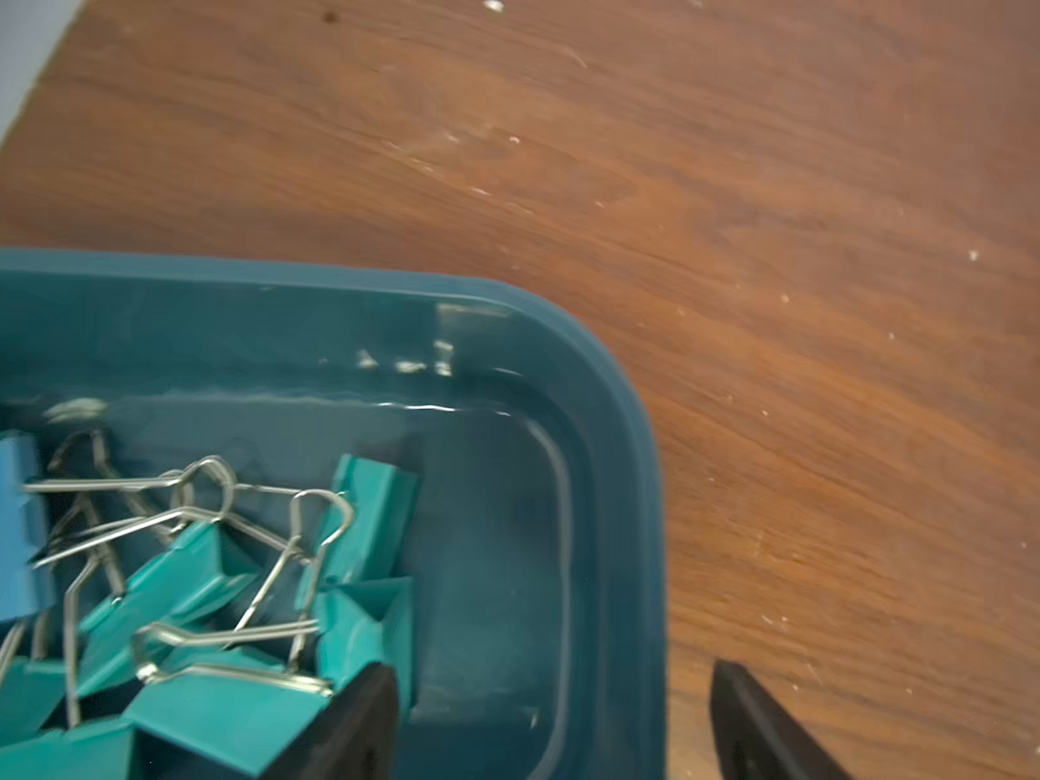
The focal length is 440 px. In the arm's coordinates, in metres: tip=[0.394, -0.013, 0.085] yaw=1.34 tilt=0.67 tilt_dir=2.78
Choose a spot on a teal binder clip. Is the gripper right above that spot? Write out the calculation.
Teal binder clip: pixel (380, 489)
Spot straight below the gripper: (529, 603)
Offset right in the picture ≈ -0.052 m
Offset up in the picture ≈ 0.038 m
Picture right, in the arm's axes = (cos(yaw), sin(yaw)) = (cos(1.34), sin(1.34)) = (0.229, 0.973)
Picture up, in the arm's axes = (-sin(yaw), cos(yaw)) = (-0.973, 0.229)
Move = offset right · picture right + offset up · picture up = -0.052 · (0.229, 0.973) + 0.038 · (-0.973, 0.229) = (-0.049, -0.042) m
Goal = tip + move = (0.394, -0.013) + (-0.049, -0.042) = (0.345, -0.055) m
Distance to move = √((-0.049)² + (-0.042)²) = 0.065 m
Lined up (within 0.02 m)? 0.065 ≥ 0.02, so no
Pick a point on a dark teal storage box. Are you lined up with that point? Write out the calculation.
Dark teal storage box: pixel (229, 355)
Spot straight below the gripper: (529, 603)
Offset right in the picture ≈ -0.101 m
Offset up in the picture ≈ 0.079 m
Picture right, in the arm's axes = (cos(yaw), sin(yaw)) = (cos(1.34), sin(1.34)) = (0.229, 0.973)
Picture up, in the arm's axes = (-sin(yaw), cos(yaw)) = (-0.973, 0.229)
Move = offset right · picture right + offset up · picture up = -0.101 · (0.229, 0.973) + 0.079 · (-0.973, 0.229) = (-0.100, -0.080) m
Goal = tip + move = (0.394, -0.013) + (-0.100, -0.080) = (0.294, -0.093) m
Distance to move = √((-0.100)² + (-0.080)²) = 0.128 m
Lined up (within 0.02 m)? 0.128 ≥ 0.02, so no
